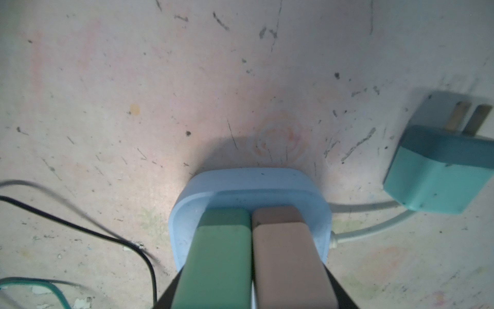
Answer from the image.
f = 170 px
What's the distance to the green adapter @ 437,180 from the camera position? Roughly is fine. 98 mm or so.
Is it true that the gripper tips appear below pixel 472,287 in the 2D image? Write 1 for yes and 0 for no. 0.
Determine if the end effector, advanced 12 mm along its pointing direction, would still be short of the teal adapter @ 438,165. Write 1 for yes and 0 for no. 1
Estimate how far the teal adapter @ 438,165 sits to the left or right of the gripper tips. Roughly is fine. About 103 mm right, I think.
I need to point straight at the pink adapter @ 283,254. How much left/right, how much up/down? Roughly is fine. Move 13 mm right and 26 mm up.
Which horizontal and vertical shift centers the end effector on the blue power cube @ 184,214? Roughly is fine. I'd say 36 mm left and 22 mm up.
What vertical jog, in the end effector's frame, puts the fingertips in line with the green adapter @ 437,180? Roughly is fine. Approximately 35 mm up.
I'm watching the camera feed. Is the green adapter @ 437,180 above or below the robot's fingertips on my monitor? In the shot, the green adapter @ 437,180 is above the robot's fingertips.
